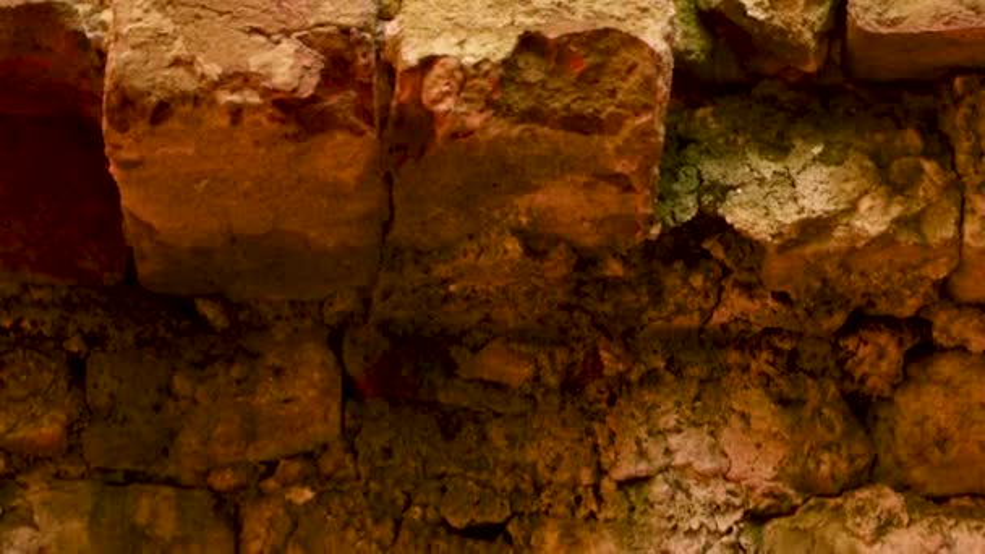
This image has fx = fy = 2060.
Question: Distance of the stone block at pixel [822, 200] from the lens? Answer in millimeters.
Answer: 938 mm

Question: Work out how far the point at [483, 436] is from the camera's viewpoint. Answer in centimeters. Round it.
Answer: 96 cm

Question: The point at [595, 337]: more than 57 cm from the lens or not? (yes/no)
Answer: yes

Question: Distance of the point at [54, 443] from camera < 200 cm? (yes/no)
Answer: yes

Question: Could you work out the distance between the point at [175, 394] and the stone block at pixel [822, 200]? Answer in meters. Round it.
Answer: 0.31 m

